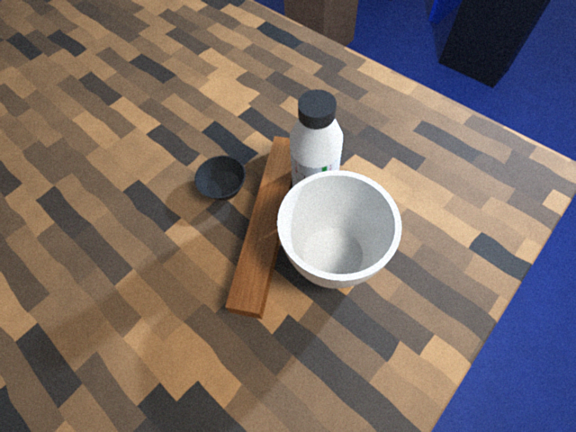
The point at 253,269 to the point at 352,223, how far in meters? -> 0.107
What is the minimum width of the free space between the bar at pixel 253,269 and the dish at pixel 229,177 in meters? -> 0.018
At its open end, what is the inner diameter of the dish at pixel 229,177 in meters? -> 0.052
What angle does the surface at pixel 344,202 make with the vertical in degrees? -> 13
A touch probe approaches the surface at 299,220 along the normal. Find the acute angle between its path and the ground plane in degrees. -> 14
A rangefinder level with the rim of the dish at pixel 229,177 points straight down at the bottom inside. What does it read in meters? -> 0.017
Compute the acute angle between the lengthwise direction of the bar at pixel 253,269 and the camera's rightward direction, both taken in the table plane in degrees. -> 78
